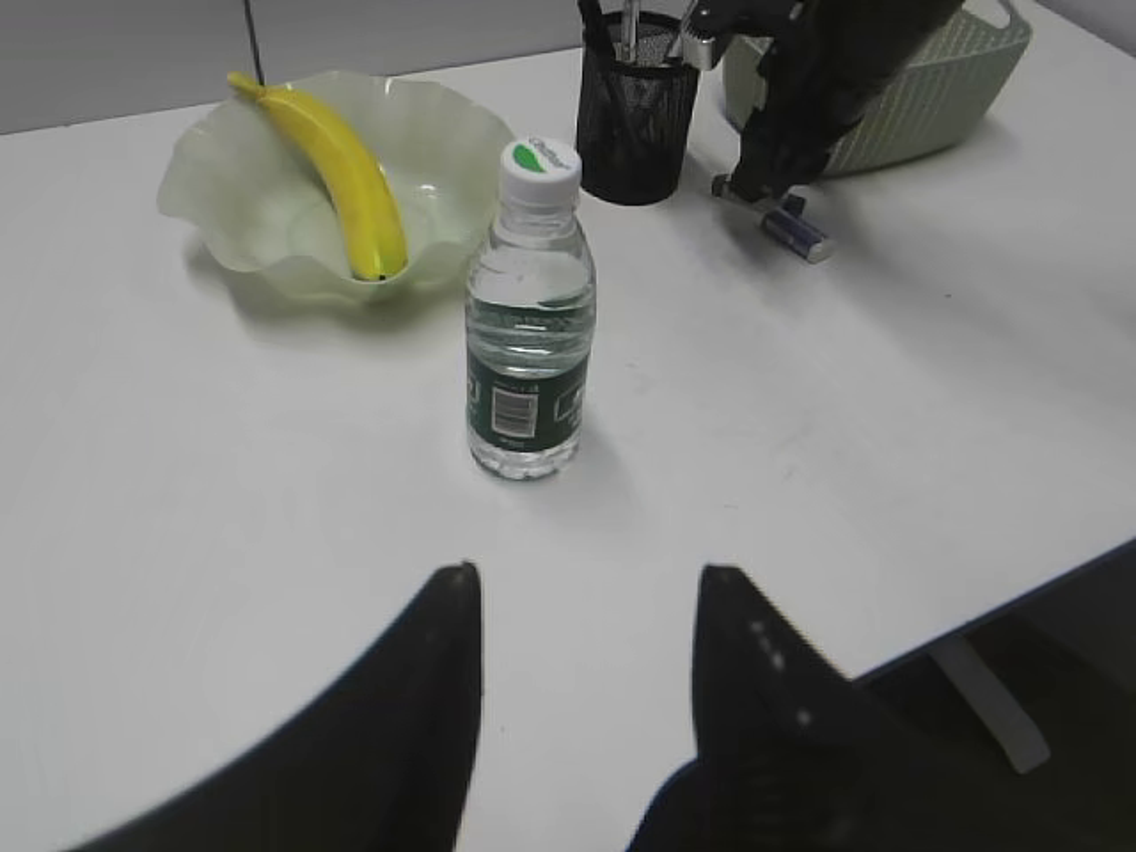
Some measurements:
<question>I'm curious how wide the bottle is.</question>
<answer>5.5 cm</answer>
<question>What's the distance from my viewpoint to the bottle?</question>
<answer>35.8 cm</answer>
